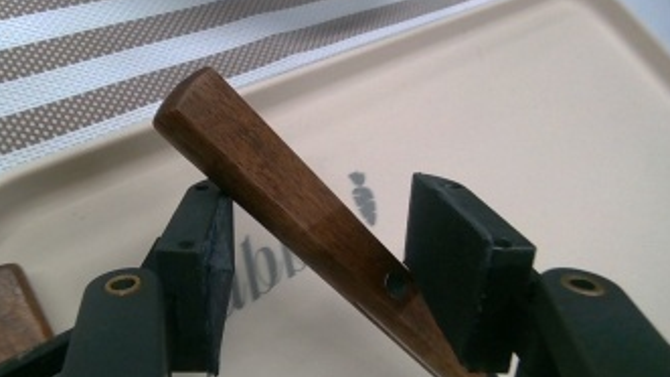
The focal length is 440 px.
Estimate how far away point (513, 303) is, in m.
0.07
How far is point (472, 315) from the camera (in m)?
0.08
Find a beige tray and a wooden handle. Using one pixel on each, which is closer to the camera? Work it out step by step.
Beige tray: at (529, 100), depth ≈ 21.5 cm
Wooden handle: at (209, 124), depth ≈ 8.0 cm
Depths: 8.0 < 21.5
Closer: wooden handle
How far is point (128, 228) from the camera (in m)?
0.12
